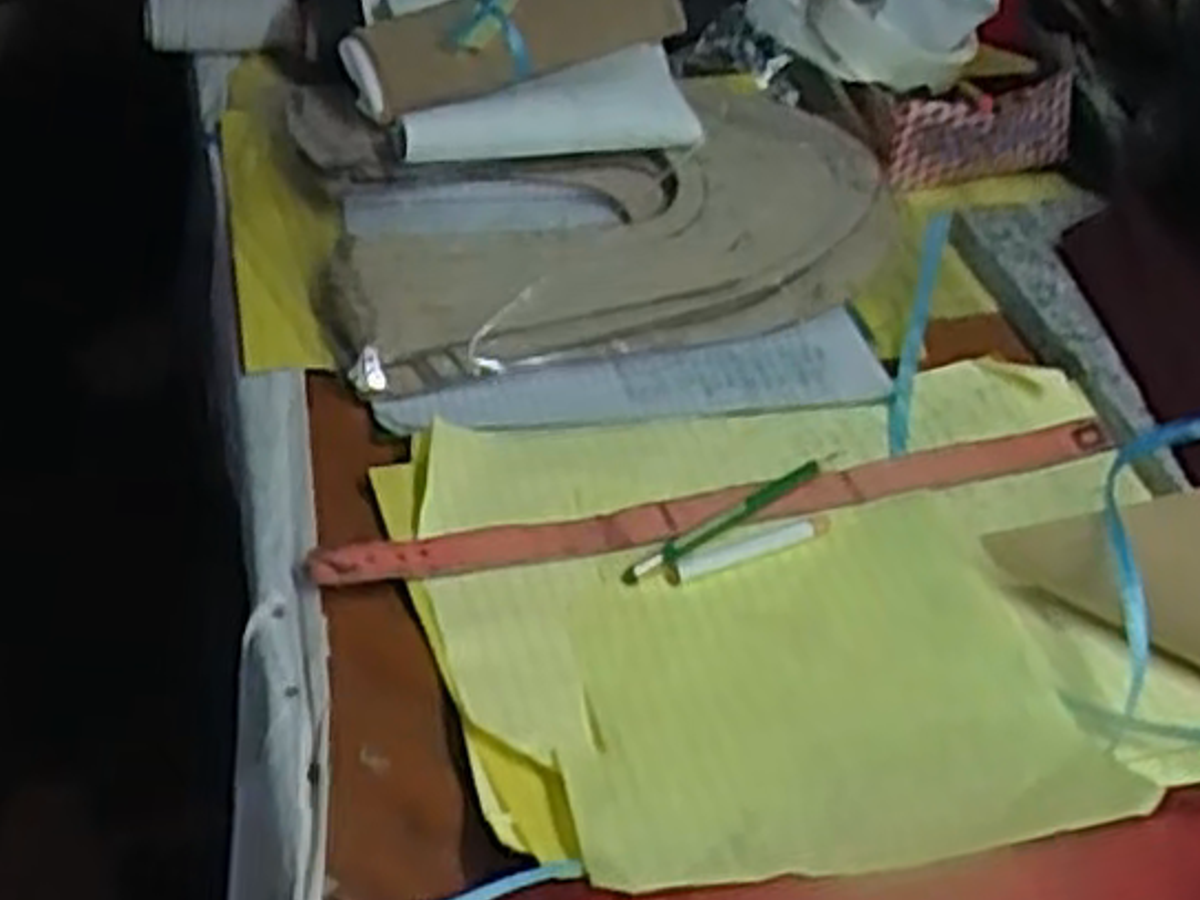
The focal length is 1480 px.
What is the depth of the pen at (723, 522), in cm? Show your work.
Edges: (623, 583), (825, 460)
True span parallel to the image plane: about 10.2 cm
Span in pixels = sqrt((825 - 623)^2 + (583 - 460)^2) = 237 px
Depth = focal length * true span / span in pixels = 1480 * 10.2 / 237 = 63.7 cm
